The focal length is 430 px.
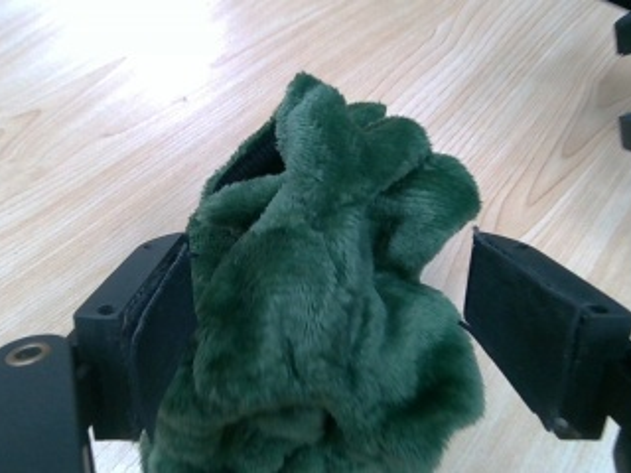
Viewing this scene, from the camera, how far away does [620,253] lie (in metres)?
0.25

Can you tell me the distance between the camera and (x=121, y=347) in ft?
0.21

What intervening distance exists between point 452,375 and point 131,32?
324mm

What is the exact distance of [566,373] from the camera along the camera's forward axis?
0.07 m

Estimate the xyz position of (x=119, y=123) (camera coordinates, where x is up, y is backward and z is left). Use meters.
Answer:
(0.073, -0.268, 0.127)

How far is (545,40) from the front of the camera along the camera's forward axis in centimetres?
33.9

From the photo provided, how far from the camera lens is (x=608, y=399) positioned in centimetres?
7.1

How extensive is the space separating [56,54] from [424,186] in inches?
11.82

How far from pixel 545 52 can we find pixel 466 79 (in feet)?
0.24

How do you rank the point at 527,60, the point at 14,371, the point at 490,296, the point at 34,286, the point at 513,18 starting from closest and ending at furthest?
the point at 14,371 → the point at 490,296 → the point at 34,286 → the point at 527,60 → the point at 513,18

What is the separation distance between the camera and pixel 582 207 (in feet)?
0.87

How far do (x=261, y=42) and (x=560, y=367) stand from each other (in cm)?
30.3

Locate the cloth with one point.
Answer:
(332, 326)

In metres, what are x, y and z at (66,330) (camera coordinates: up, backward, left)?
(-0.047, -0.204, 0.124)

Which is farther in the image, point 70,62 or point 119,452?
point 70,62

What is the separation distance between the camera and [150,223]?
236mm

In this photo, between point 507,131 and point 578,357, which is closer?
point 578,357

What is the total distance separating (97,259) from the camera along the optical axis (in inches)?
8.79
